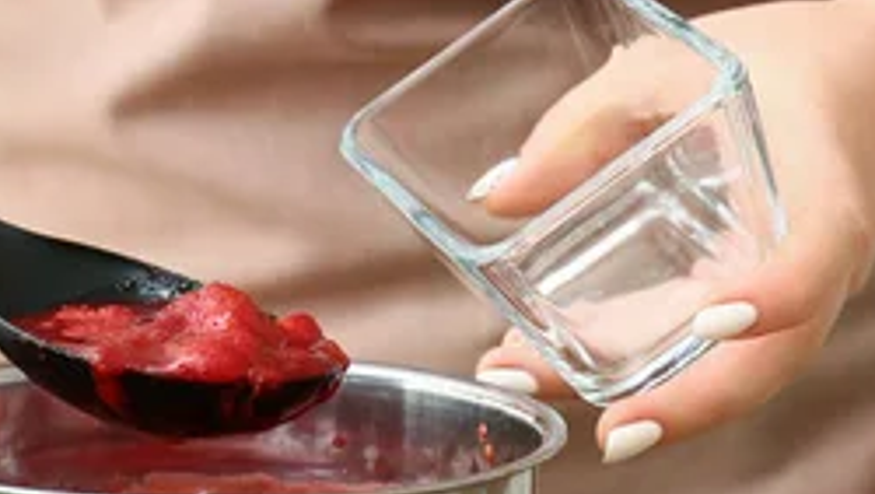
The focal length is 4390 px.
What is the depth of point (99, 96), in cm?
118.7
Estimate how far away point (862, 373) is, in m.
1.169
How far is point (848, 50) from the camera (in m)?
0.999
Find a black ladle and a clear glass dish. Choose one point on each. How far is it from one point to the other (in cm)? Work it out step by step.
Black ladle: pixel (1, 257), depth ≈ 102.2 cm
Clear glass dish: pixel (621, 211), depth ≈ 96.7 cm
Difference across the image ≈ 14.0 cm
Depth difference = 102.2 - 96.7 = 5.5 cm
Straight-line distance = √(difference across the image² + depth difference²) = √(14.0² + 5.5²) = 15.0 cm
